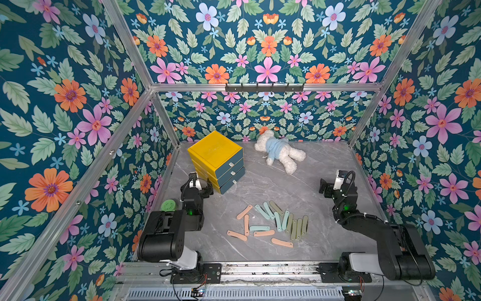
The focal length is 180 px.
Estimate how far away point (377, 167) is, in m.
1.027
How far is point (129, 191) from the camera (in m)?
0.833
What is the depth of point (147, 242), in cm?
45.1
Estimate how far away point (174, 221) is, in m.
0.489
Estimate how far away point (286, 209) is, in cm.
93.2
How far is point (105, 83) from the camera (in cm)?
69.4
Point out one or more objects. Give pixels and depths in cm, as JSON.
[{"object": "pink knife", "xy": [288, 244], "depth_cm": 82.5}, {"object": "mint knife horizontal", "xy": [252, 228], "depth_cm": 86.8}, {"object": "mint knife", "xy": [260, 211], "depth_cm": 92.2}, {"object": "mint knife centre upright", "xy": [279, 226], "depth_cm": 87.0}, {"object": "black hook rail", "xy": [242, 88], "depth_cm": 93.6}, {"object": "pink knife", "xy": [231, 233], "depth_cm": 85.3}]
